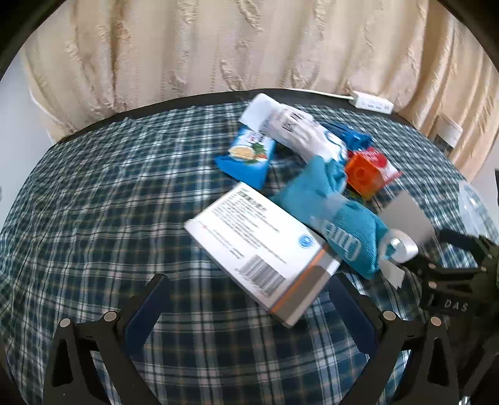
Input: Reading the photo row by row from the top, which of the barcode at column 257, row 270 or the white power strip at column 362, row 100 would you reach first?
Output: The white power strip.
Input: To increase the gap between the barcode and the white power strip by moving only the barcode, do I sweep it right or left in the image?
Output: Left.
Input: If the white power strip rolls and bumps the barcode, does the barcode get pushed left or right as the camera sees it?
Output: Left.
